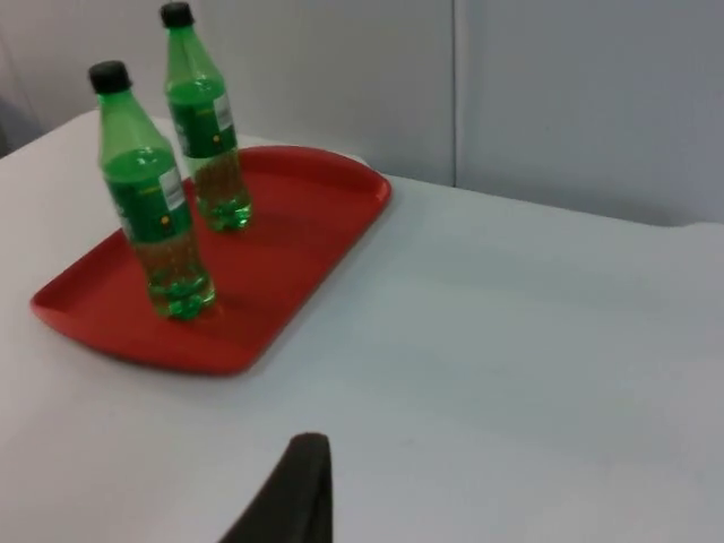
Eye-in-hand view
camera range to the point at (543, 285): 0.672 m.
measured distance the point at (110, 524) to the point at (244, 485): 0.097 m.
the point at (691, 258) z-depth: 0.687 m.
